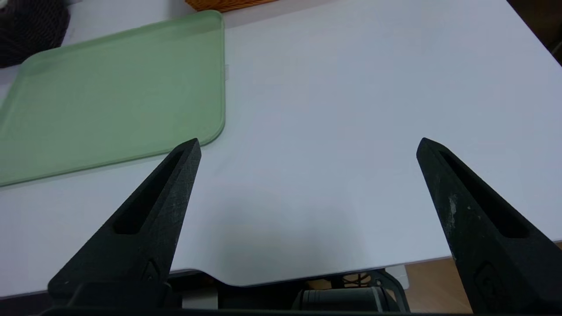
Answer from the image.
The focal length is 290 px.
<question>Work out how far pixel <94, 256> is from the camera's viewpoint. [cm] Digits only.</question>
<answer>6.5</answer>
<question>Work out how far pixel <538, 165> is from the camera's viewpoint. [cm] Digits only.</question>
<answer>27.6</answer>
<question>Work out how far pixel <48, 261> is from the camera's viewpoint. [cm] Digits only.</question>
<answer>32.5</answer>
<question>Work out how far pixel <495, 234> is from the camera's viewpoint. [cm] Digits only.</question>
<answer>7.1</answer>
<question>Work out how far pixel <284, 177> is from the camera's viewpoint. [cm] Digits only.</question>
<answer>32.0</answer>
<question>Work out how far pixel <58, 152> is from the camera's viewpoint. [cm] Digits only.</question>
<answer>39.8</answer>
